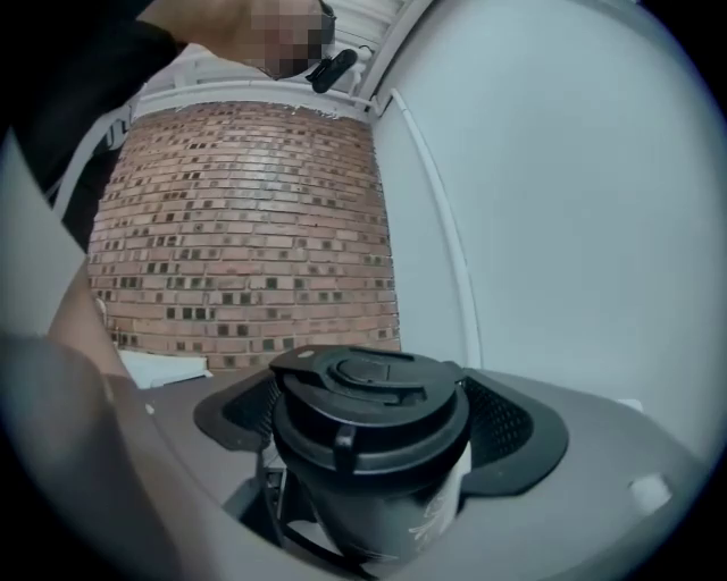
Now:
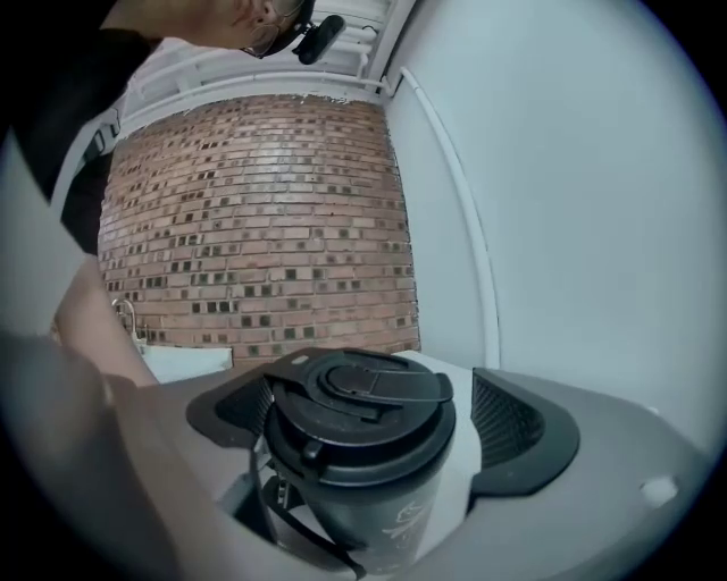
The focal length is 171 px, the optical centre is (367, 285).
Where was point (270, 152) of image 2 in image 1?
[258, 159]
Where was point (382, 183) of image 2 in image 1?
[365, 198]
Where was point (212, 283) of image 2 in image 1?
[189, 287]
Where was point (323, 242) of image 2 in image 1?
[305, 252]
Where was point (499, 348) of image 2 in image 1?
[480, 357]
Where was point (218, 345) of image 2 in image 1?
[193, 354]
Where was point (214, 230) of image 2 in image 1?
[194, 233]
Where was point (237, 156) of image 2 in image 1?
[225, 159]
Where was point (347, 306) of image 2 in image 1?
[328, 318]
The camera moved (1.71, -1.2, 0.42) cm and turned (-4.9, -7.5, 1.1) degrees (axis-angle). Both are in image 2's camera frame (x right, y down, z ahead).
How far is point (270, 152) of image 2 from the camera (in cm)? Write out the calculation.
In image 1: (258, 159)
Lens distortion: too large to triangulate
Depth by eye: about 68.9 cm
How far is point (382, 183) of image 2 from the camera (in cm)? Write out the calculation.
In image 1: (365, 198)
Lens distortion: too large to triangulate
Depth by eye: about 83.7 cm
